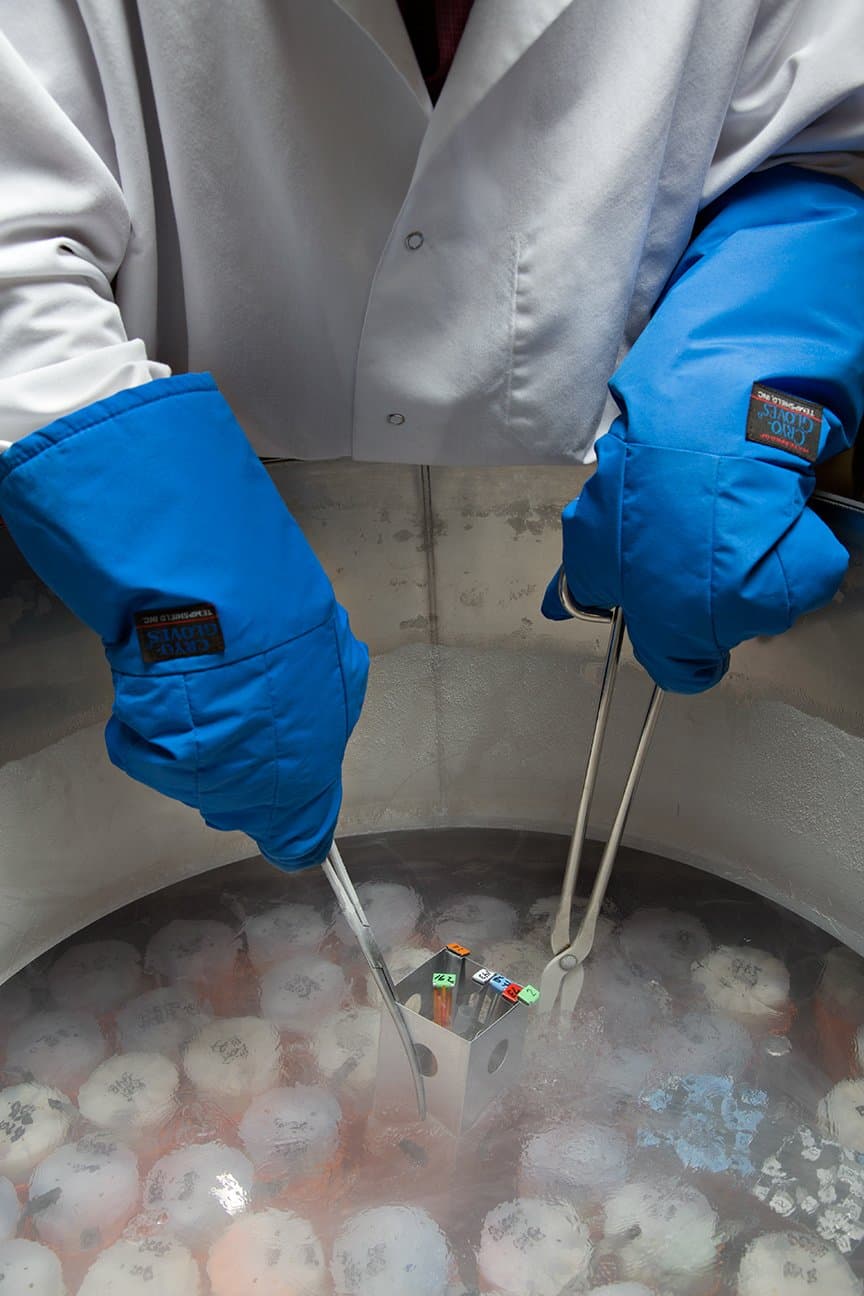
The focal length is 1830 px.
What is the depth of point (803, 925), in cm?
118.8
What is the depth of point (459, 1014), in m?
1.088
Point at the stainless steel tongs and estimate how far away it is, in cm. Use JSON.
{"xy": [582, 945], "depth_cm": 114.8}
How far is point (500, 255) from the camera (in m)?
1.081
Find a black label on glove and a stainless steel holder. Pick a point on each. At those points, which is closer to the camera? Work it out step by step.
Black label on glove: at (179, 633), depth ≈ 94.2 cm
Stainless steel holder: at (448, 1054), depth ≈ 104.1 cm
Depths: 94.2 < 104.1
Closer: black label on glove
